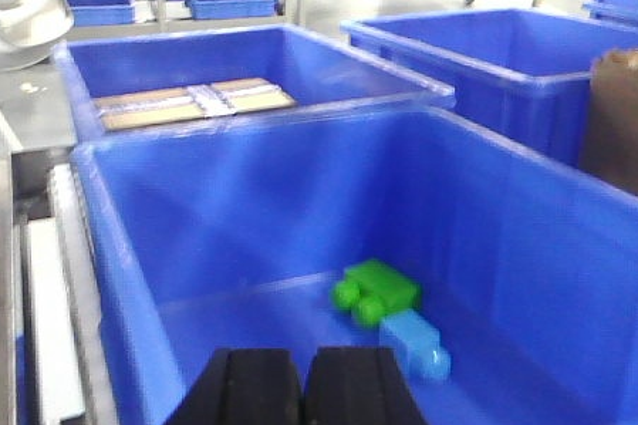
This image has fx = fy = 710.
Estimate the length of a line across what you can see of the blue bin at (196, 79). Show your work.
Actual size ≈ 35.1 cm
Edges: (66, 93), (382, 61)
Size in pixels = √((382 − 66)² + (93 − 61)²) = 318 px
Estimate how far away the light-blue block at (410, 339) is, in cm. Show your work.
Actual size ≈ 6.3 cm
Edges: (391, 316), (443, 378)
Size in pixels = √((443 − 391)² + (378 − 316)²) = 81 px
Distance = focal length × actual size ÷ size in pixels = 710 × 6.3 ÷ 81 = 55.2 cm
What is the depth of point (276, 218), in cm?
62.4
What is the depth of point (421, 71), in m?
0.91
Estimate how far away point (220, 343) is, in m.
0.57
